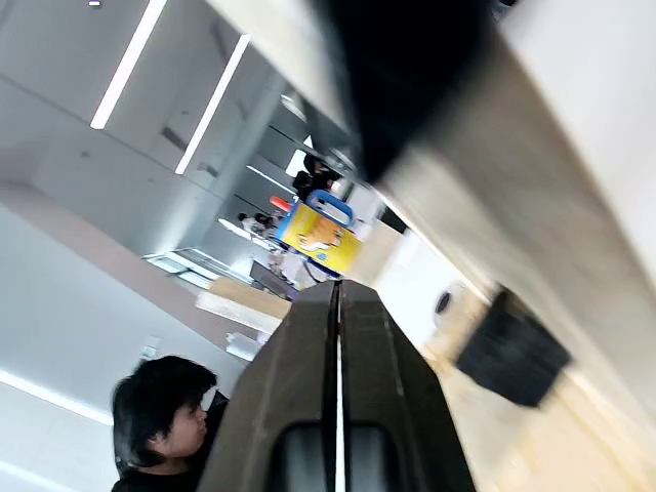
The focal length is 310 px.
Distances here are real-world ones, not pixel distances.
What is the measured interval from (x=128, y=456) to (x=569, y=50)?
1.080m

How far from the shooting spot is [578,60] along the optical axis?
0.111 m

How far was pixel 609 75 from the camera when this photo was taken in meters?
0.110

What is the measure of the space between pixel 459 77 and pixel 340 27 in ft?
0.070

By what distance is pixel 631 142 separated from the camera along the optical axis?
4.78 inches

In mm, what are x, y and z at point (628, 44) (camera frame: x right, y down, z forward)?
(102, -77, 104)

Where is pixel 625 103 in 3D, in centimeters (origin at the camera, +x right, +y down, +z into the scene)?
(10.8, -6.1, 11.4)

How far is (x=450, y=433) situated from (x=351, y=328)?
1.04 inches

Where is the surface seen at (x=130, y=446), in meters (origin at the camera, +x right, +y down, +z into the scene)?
(-0.524, 0.457, 0.798)

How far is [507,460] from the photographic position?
0.208 meters

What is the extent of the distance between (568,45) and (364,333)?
0.419 ft

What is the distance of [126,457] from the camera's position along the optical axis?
79.8 centimetres

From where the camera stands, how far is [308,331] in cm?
6.8

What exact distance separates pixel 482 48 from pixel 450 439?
64 mm

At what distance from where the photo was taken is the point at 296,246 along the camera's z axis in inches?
23.75

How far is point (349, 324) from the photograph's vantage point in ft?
0.227

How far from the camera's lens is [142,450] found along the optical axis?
2.631 feet

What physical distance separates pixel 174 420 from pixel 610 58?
3.298 feet
